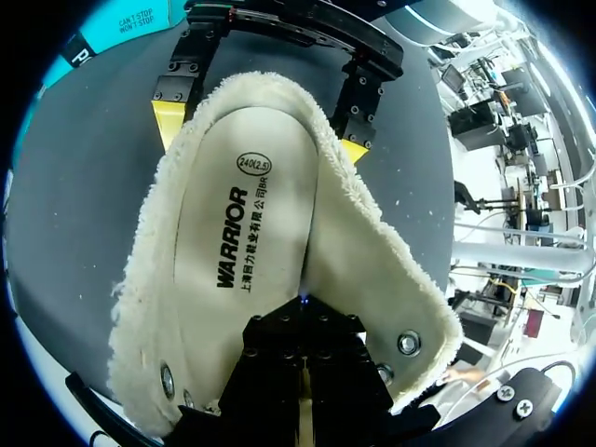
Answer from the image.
**Question:** Depth to the fleecy collar near [372, 270], please. [cm]
**Answer:** Close to 8.1 centimetres.

**Question:** what depth is the pale insole near [242, 215] at
[cm]
**Answer:** About 9.0 centimetres.

**Question:** Give me the depth of pixel [310, 186]. [cm]
**Answer:** It's roughly 10.0 centimetres from the lens.

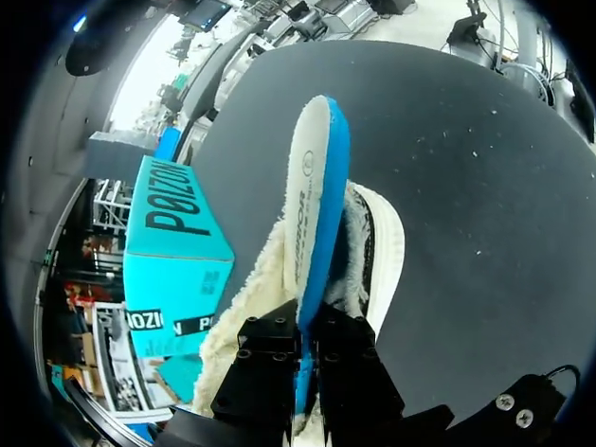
**Question:** Depth to the teal shoebox near [177, 242], please. [cm]
**Answer:** Close to 22.4 centimetres.

**Question:** what depth is pixel [316, 80] at
[cm]
**Answer:** About 22.4 centimetres.

**Question:** Give me the depth of pixel [307, 66]. [cm]
**Answer:** It's roughly 24.5 centimetres from the lens.

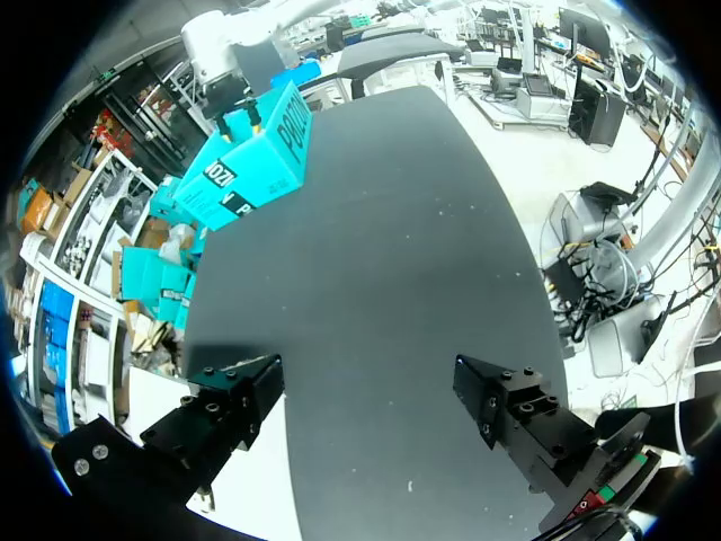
**Question:** Depth to the shoebox near [258, 157], please. [cm]
**Answer:** Close to 37.8 centimetres.

**Question:** what depth is pixel [516, 139] at
[cm]
**Answer:** About 127.9 centimetres.

**Question:** Give me the depth of pixel [430, 410]. [cm]
**Answer:** It's roughly 23.9 centimetres from the lens.

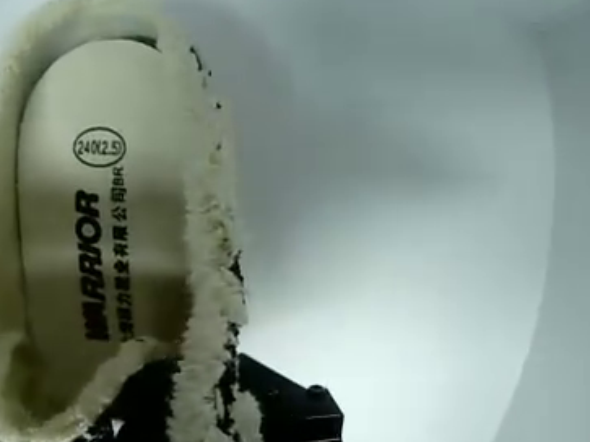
**Question:** Depth to the pale insole near [93, 228], please. [cm]
**Answer:** Close to 8.6 centimetres.

**Question:** what depth is pixel [96, 207] at
[cm]
**Answer:** About 8.6 centimetres.

**Question:** Give me the depth of pixel [21, 255]. [cm]
**Answer:** It's roughly 8.2 centimetres from the lens.

